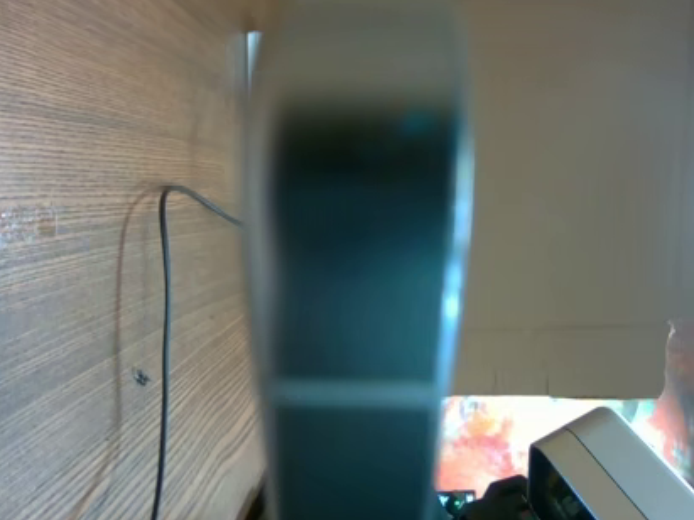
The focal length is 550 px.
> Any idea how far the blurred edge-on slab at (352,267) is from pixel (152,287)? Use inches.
13.9 inches.
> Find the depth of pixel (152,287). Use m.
0.373 meters.
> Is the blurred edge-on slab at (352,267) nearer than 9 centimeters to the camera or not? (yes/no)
Yes.
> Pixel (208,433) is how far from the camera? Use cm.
47.3 centimeters.
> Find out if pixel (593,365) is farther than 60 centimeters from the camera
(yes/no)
Yes.
